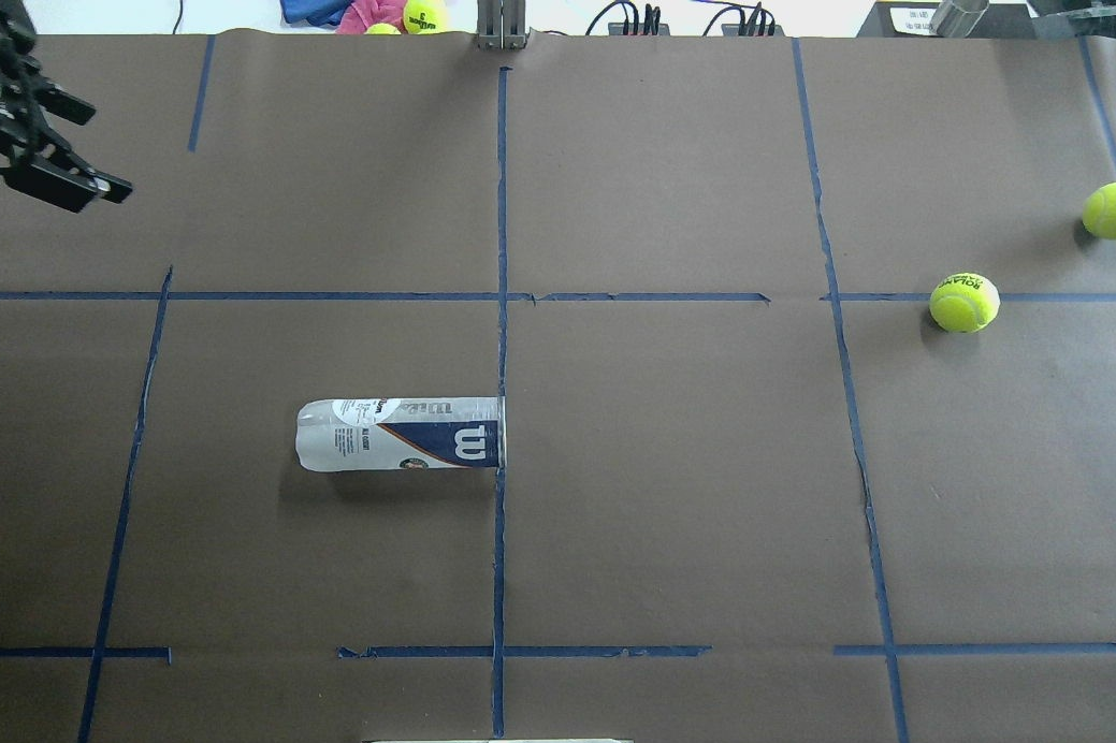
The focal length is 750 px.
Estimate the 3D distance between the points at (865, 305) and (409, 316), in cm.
54.3
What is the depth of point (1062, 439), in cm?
83.5
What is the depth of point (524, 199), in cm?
94.4
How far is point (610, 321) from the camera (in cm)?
88.9
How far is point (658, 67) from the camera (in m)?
1.025
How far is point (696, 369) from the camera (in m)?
0.863
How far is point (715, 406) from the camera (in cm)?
85.4
